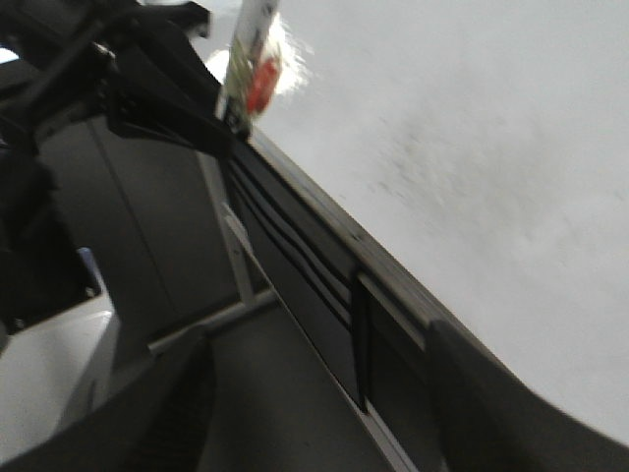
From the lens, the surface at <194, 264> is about 1.28m away.
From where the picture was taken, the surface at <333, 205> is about 0.43m away.
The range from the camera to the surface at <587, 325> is 0.26m.
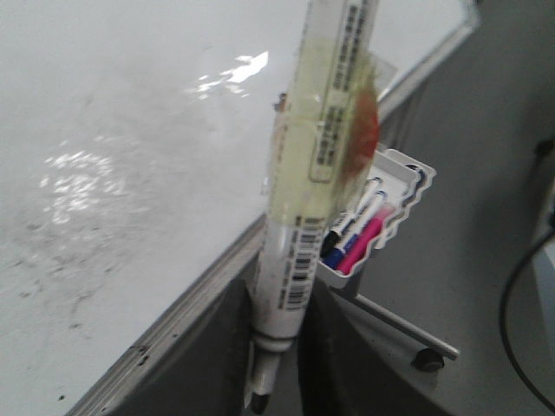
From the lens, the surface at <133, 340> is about 0.24m away.
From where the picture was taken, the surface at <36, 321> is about 0.21m away.
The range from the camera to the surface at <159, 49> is 0.27m.
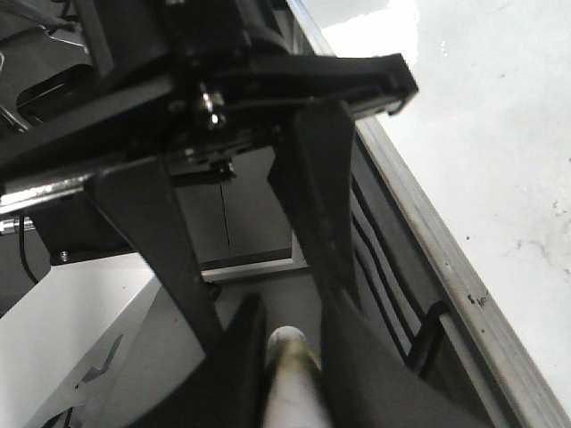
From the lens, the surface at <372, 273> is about 0.55m away.
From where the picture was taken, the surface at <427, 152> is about 0.34m away.
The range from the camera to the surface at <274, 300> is 1.30m.
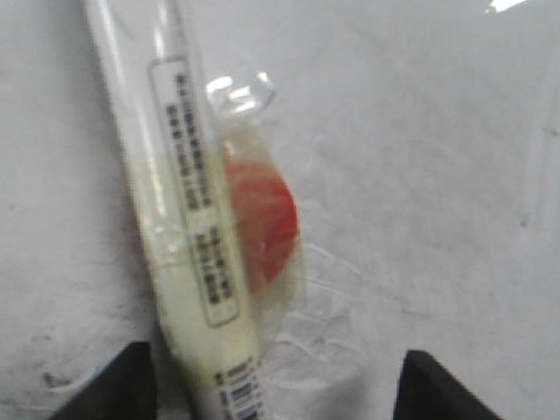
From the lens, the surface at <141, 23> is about 0.09m away.
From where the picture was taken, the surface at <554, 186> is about 0.16m away.
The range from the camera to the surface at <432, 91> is 0.14m.
